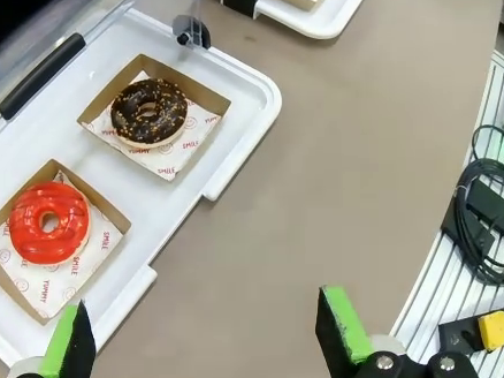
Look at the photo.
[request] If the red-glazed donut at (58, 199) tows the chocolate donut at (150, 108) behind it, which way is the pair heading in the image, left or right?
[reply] left
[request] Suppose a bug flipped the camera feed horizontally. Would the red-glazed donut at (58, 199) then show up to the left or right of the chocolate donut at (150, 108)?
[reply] right
